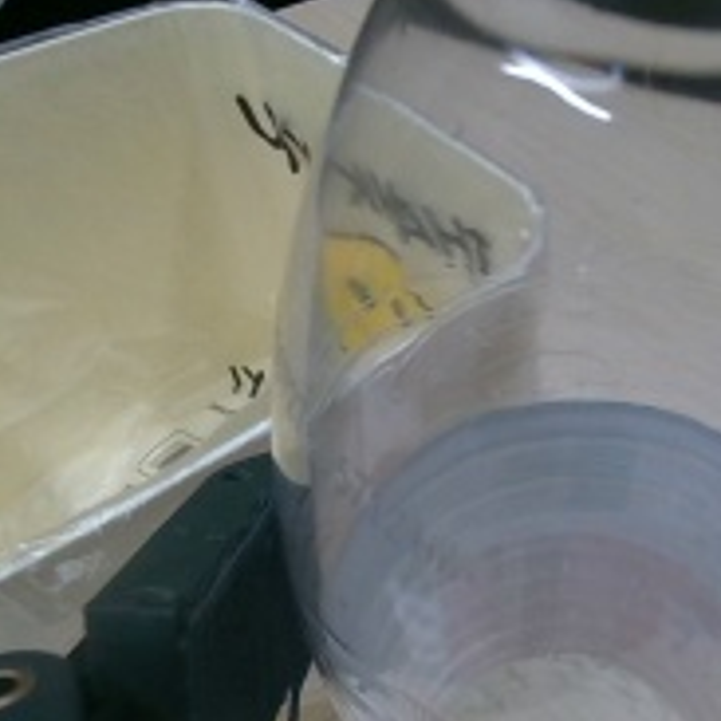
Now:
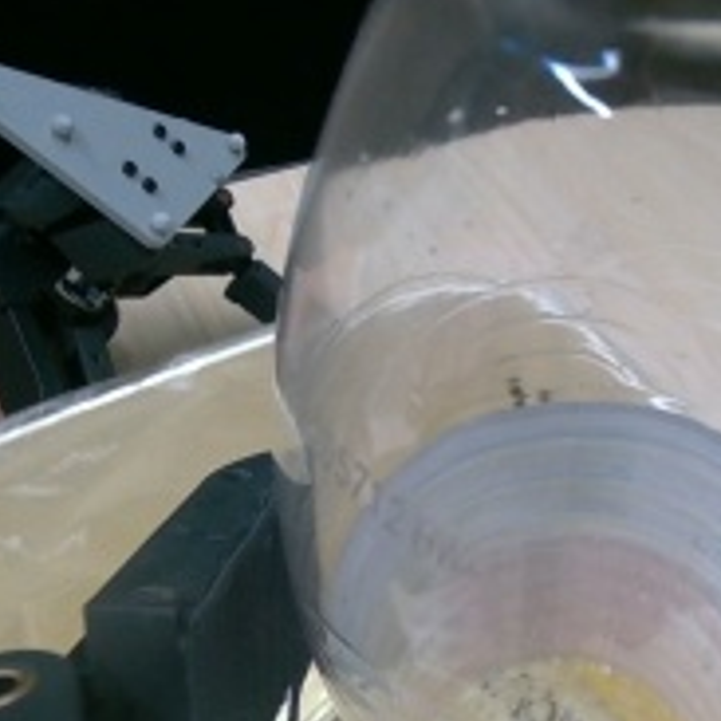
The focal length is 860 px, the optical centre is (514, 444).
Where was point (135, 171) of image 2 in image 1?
out of view
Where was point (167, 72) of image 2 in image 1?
out of view
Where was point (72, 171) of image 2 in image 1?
out of view
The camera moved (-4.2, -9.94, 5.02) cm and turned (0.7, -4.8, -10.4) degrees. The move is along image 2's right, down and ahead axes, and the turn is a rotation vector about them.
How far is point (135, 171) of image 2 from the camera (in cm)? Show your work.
Match in image 1: out of view, so can't triangulate
Estimated depth ~ 25.5 cm
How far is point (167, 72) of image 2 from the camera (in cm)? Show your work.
Match in image 1: out of view, so can't triangulate
Estimated depth ~ 55.2 cm
